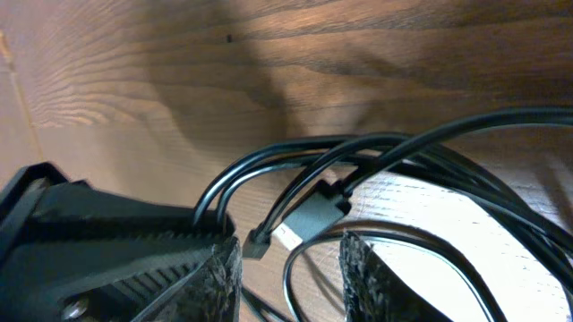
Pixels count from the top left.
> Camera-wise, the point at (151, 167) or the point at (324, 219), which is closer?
the point at (324, 219)
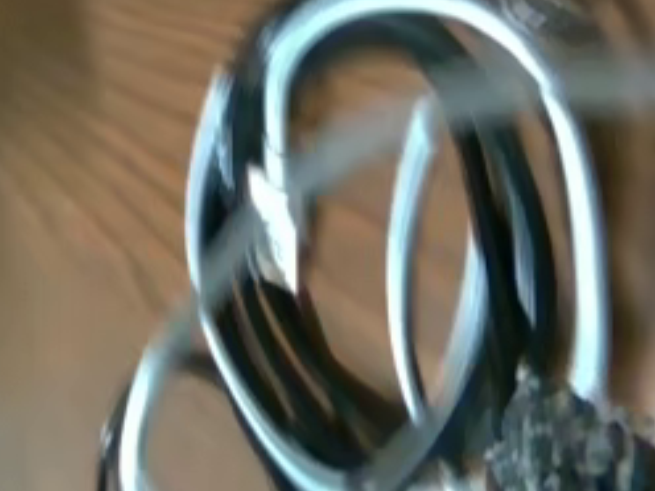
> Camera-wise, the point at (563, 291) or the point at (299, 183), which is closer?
the point at (563, 291)
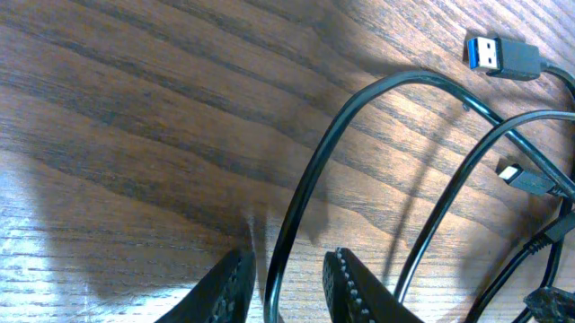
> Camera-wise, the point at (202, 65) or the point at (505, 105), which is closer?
the point at (202, 65)
